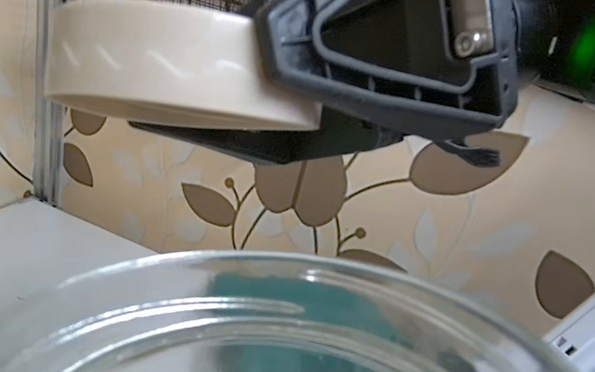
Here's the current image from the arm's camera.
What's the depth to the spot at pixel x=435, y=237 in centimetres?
approximately 71.2 cm
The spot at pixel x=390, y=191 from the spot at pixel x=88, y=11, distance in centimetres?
approximately 63.5 cm
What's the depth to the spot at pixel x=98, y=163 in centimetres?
approximately 84.3 cm
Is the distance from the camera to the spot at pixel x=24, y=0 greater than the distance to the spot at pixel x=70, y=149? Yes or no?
no
